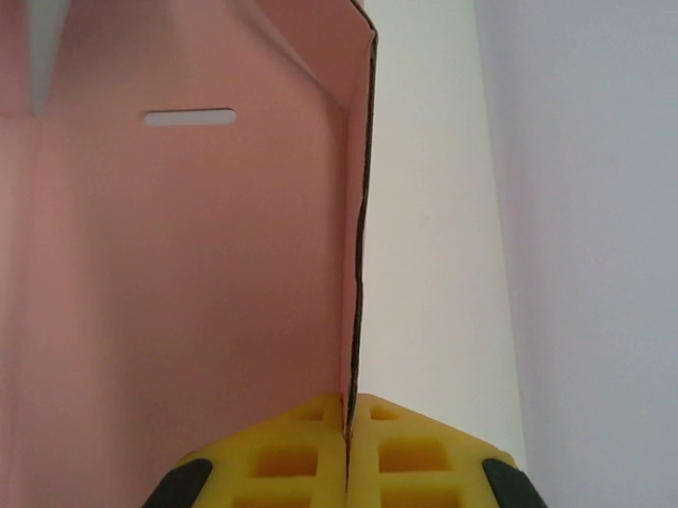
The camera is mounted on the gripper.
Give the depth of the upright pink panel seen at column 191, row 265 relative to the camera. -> approx. 173 millimeters
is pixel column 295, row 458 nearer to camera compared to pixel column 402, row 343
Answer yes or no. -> yes
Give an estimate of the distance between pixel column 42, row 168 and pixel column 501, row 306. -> approx. 431 millimeters
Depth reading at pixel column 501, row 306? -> approx. 457 millimeters
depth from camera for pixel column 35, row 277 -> approx. 138 millimeters
